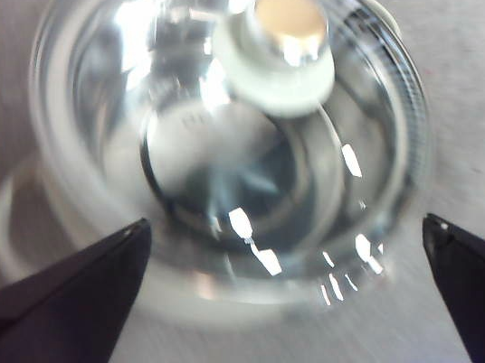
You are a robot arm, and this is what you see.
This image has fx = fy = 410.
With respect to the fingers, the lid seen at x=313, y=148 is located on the right.
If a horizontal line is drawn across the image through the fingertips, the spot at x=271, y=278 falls below it.
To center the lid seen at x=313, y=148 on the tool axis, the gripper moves 2 cm to the right and 6 cm down.
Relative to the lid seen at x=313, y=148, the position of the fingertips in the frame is lower.
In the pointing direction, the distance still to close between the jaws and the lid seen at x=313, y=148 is 23 cm.
